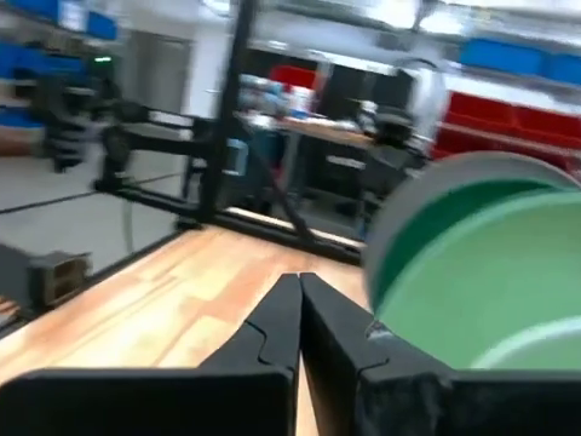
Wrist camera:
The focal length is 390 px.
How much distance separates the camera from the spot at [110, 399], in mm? Depth: 32 millimeters.
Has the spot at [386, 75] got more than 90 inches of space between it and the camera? yes
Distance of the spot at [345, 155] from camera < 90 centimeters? yes
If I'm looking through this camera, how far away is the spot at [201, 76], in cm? The spot at [201, 76] sits about 460.8 centimeters away.
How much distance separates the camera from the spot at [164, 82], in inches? 180.9 inches from the camera.
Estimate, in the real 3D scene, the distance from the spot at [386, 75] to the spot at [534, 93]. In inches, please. Best guess: 49.7 inches.
